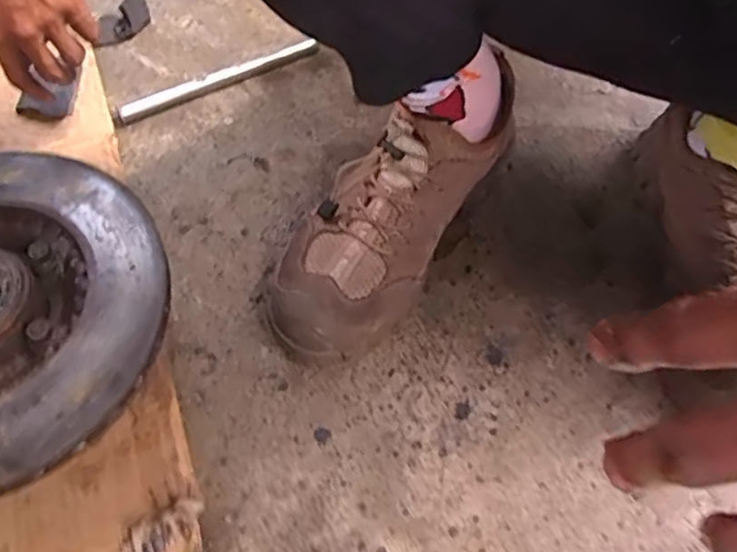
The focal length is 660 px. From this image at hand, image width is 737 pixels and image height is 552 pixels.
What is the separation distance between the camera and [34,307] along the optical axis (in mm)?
411

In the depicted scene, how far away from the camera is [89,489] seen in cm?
43.2

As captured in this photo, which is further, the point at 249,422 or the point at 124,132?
the point at 124,132

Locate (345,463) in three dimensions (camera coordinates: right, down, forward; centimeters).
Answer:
(-1.7, 12.6, 46.5)

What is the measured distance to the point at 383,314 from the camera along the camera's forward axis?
0.489m

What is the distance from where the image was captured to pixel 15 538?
0.415 meters

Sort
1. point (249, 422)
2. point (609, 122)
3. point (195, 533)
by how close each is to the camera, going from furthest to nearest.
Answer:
point (609, 122)
point (249, 422)
point (195, 533)

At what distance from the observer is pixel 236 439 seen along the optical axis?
1.532 feet

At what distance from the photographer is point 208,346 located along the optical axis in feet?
1.645

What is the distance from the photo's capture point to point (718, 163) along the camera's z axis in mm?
488

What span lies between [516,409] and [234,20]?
0.485 meters

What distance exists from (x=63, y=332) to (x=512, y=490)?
31.1cm

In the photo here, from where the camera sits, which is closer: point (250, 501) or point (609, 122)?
point (250, 501)

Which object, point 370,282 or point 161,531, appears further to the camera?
point 370,282

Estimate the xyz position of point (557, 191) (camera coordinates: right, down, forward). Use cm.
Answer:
(16.3, -7.5, 59.7)

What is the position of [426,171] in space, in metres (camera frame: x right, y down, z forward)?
(0.040, -0.076, 0.480)

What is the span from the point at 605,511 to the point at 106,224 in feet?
1.251

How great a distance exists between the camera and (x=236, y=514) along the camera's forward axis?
0.443 metres

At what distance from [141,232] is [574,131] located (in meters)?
0.405

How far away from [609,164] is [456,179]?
7.64 inches

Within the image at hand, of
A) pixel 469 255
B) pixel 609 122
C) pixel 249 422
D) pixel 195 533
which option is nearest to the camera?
pixel 195 533

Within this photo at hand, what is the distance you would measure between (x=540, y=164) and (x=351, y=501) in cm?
33.9

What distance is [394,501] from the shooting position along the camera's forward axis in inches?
17.85
